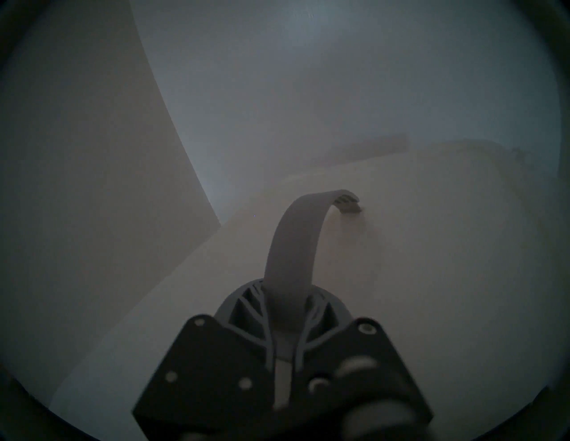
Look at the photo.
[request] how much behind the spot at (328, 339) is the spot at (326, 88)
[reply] 318 millimetres
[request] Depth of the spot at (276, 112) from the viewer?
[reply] 424 millimetres
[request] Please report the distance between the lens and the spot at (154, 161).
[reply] 390 millimetres
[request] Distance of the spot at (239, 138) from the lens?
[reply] 460 millimetres
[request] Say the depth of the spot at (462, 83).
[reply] 343 millimetres
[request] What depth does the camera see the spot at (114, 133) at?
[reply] 307 millimetres
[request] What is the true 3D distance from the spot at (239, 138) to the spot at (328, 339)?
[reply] 457 millimetres
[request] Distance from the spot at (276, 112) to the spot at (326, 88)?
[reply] 106 millimetres
